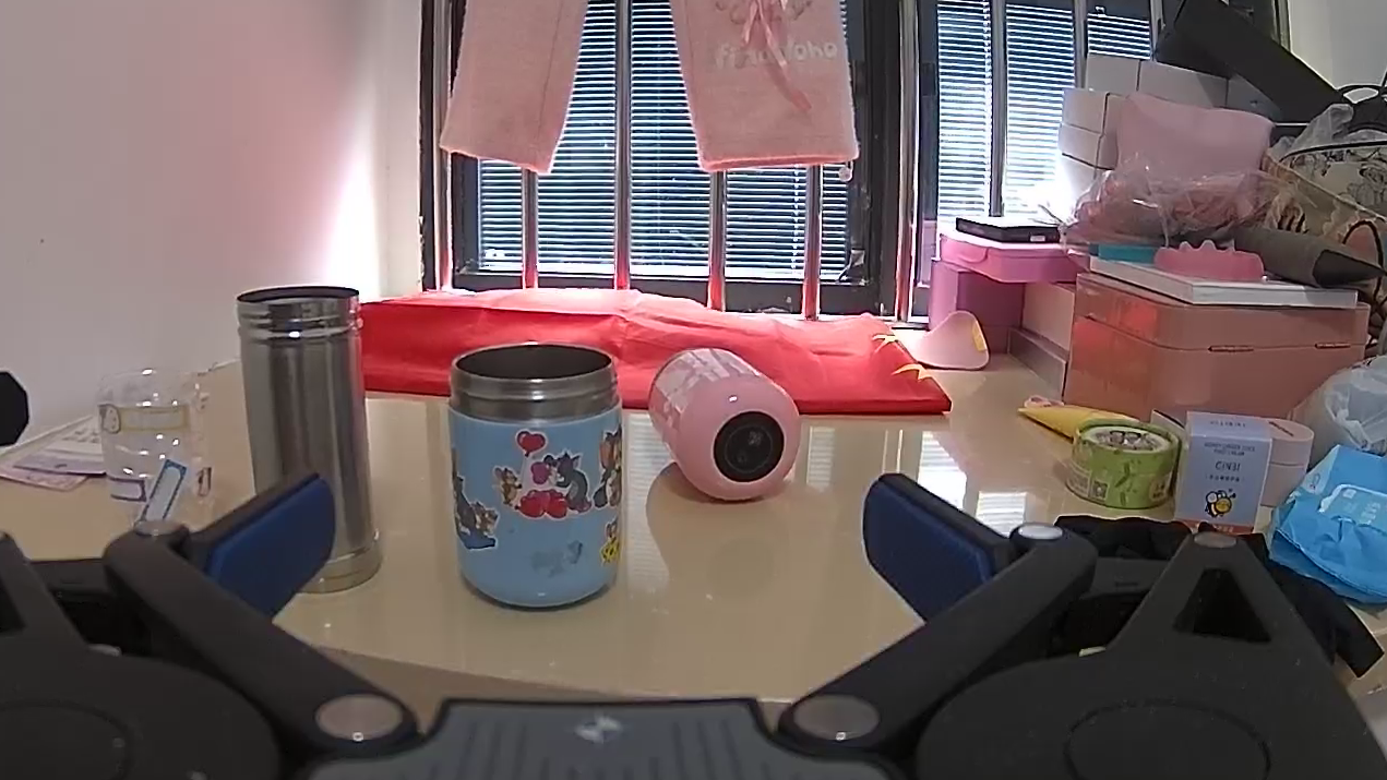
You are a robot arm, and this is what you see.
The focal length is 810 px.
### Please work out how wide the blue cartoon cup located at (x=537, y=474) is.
7.8 cm

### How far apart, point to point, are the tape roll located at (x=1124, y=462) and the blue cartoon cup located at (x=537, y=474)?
37.8 cm

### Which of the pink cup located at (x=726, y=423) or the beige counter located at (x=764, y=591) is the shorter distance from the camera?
the beige counter

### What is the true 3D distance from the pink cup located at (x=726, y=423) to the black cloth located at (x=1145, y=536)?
25.6 cm

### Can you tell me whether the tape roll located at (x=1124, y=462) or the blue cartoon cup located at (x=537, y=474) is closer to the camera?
the blue cartoon cup

